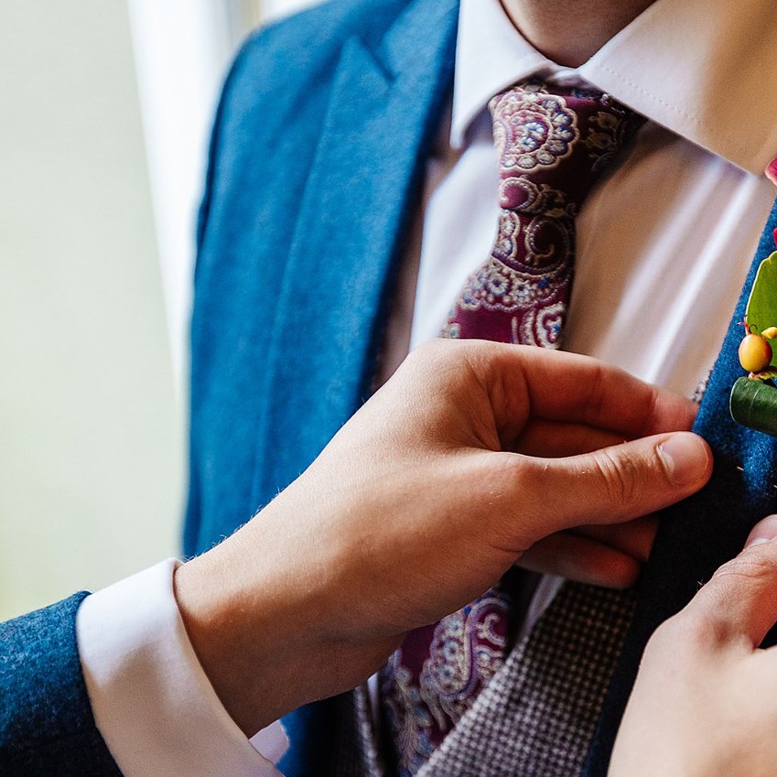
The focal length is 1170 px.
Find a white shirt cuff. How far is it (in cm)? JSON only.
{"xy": [171, 714], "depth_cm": 36.9}
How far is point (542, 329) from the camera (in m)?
0.415
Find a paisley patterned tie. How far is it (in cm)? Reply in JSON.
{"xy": [508, 310], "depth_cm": 42.1}
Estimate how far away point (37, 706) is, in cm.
36.3
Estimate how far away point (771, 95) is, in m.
0.398
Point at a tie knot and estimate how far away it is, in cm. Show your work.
Position in the image: (555, 145)
Edge pixels: (501, 192), (610, 97)
Size in pixels = √((610 - 501)² + (192 - 97)²) = 145 px
Physical size ≈ 5.1 cm
Depth = focal length · physical size / size in pixels = 1170 · 5.1 / 145 = 41.2 cm
